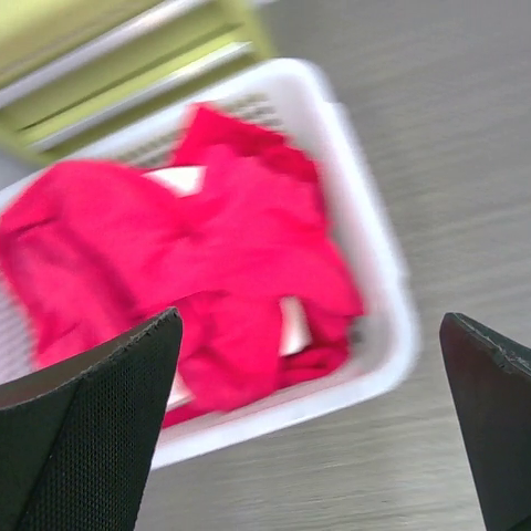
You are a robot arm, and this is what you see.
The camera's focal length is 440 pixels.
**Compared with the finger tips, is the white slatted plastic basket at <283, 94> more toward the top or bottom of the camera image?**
top

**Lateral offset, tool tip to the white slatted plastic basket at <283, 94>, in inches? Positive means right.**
-1.1

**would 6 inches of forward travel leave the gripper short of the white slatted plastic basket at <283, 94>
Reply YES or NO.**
YES

